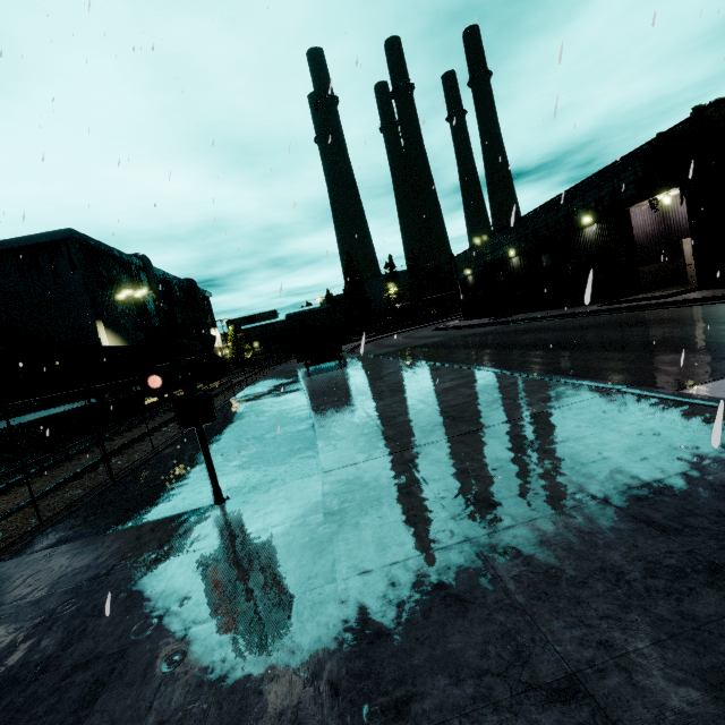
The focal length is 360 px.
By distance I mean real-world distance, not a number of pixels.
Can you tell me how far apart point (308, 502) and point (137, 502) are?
4108mm

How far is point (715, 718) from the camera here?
1.55 metres

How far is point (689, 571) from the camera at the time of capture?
7.53 ft

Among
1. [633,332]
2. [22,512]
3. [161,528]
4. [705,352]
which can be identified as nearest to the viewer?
[161,528]

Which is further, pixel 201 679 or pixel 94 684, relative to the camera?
pixel 94 684

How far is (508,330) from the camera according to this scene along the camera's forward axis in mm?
23406

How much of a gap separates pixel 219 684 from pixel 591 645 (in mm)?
2222

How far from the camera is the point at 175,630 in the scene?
9.33ft

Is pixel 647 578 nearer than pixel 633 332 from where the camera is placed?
Yes

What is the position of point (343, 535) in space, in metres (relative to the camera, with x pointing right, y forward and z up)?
(-0.19, 3.63, -1.73)

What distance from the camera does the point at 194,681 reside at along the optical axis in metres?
2.34

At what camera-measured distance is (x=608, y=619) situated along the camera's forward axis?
211 centimetres

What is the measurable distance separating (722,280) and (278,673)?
23.4 metres

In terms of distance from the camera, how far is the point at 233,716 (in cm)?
205

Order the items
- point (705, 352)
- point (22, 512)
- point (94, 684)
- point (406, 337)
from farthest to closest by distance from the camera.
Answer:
1. point (406, 337)
2. point (705, 352)
3. point (22, 512)
4. point (94, 684)

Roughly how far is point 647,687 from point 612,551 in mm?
1008

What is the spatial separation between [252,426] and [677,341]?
12.3 meters

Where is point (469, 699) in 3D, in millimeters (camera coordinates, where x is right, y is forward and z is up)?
(547, 1852, -1721)

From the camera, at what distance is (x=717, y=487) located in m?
3.03

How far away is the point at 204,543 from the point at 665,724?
406 centimetres

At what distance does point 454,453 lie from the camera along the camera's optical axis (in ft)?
16.4

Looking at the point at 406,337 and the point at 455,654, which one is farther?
the point at 406,337

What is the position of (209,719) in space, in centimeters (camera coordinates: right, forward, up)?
(-87, 206, -203)
